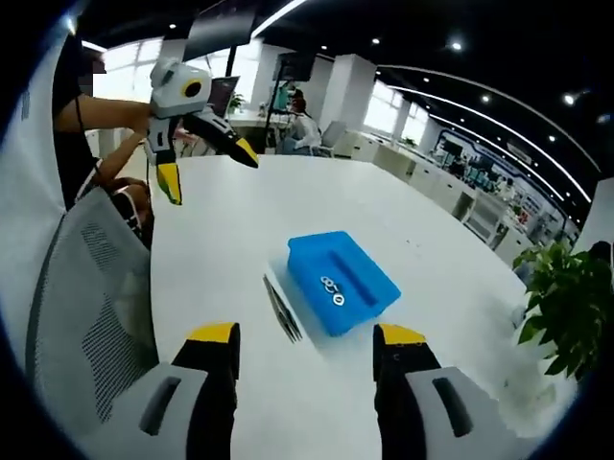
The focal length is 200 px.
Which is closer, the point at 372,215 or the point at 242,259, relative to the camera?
the point at 242,259

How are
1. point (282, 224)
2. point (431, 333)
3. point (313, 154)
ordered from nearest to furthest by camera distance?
1. point (431, 333)
2. point (282, 224)
3. point (313, 154)

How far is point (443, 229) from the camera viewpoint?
0.686 m

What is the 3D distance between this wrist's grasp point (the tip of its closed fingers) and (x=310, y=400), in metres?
0.145

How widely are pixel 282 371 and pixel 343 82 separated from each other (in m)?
4.640

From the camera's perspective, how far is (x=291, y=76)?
1.564 metres

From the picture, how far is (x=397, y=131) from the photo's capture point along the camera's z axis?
494.4cm

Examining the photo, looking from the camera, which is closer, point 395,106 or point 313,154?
point 313,154

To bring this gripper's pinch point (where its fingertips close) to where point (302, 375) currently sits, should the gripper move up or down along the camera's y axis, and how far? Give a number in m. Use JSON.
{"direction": "down", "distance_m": 0.112}

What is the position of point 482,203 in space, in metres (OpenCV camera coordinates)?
(2.005, -0.361, 1.689)

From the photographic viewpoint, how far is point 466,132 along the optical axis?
175.71 inches

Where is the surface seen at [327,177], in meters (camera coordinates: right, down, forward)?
(0.077, -0.230, 0.795)

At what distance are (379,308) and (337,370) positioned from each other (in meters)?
0.104

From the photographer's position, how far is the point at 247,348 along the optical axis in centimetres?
22.0

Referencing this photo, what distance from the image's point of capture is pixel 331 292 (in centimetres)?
32.4

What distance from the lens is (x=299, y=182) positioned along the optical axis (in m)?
0.679

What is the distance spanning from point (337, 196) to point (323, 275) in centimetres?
36.2

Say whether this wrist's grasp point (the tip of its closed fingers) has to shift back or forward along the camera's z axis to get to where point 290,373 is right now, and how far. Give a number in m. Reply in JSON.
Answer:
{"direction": "forward", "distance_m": 0.081}

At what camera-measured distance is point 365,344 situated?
260 millimetres

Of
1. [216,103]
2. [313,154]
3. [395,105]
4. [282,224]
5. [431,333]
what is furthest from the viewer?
[395,105]

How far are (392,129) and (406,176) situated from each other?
2.714 meters

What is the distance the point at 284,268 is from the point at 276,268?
1.4cm

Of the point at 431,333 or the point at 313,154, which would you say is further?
the point at 313,154

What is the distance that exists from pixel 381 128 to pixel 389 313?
5605 mm

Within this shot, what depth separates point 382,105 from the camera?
430.8cm

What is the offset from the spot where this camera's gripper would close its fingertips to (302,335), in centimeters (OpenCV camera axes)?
(-1.2, 7.7, 12.9)

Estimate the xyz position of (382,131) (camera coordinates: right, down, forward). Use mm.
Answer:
(1973, -2759, 4679)
